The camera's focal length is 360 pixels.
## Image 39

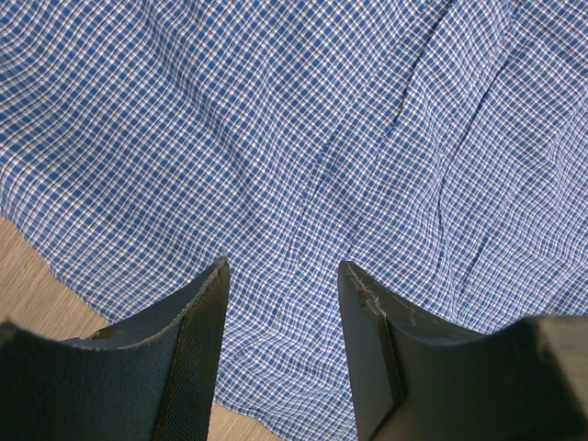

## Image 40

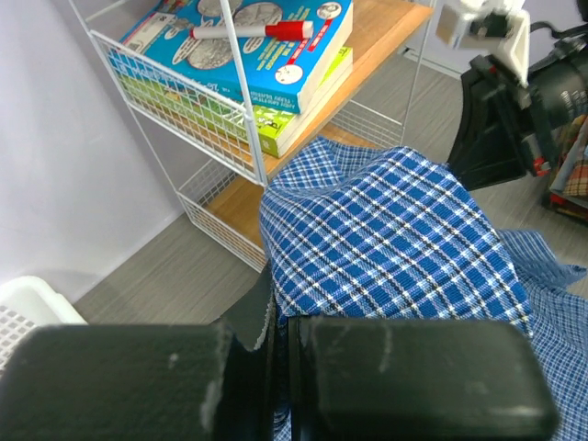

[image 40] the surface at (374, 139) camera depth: 629 mm
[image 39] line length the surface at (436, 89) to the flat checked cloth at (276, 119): 125 mm
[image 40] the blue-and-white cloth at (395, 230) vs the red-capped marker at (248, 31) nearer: The blue-and-white cloth
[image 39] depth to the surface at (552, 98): 292 mm
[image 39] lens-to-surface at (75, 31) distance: 213 mm
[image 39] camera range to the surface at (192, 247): 254 mm
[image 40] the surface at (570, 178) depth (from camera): 488 mm
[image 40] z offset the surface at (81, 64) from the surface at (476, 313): 277 mm
